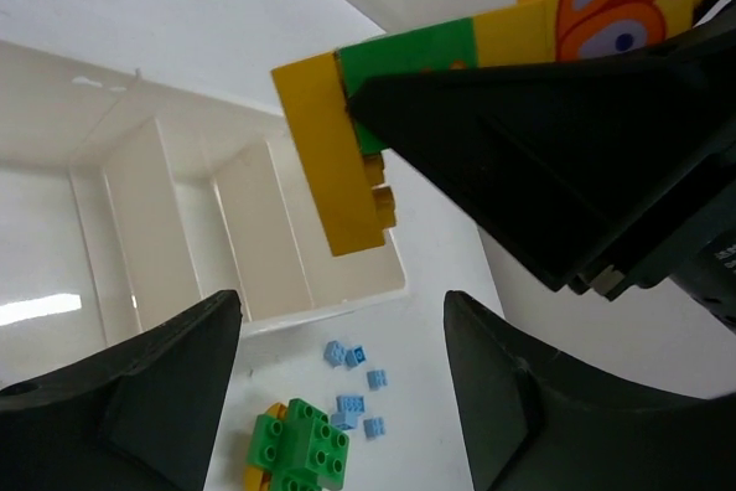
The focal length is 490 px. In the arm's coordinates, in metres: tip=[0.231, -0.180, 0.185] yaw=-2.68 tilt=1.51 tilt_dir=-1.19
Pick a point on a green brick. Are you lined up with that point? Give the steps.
Green brick: pixel (431, 48)
Spot straight below the gripper: (79, 409)
Offset right in the image ≈ -0.023 m (as if seen from straight overhead; perspective puts the point's pixel right of the landing spot)
Offset up in the image ≈ 0.052 m
Image right, in the arm's axes = (cos(yaw), sin(yaw)) = (cos(-2.68), sin(-2.68)) = (-0.895, -0.445)
Image up, in the arm's axes = (-sin(yaw), cos(yaw)) = (0.445, -0.895)
Move = offset right × image right + offset up × image up = -0.023 × (-0.895, -0.445) + 0.052 × (0.445, -0.895) = (0.044, -0.036) m
Goal = tip + move = (0.231, -0.180) + (0.044, -0.036) = (0.275, -0.216) m
Distance to move = √(0.044² + (-0.036)²) = 0.057 m
Lined up (within 0.02 m)? 0.057 ≥ 0.02, so no
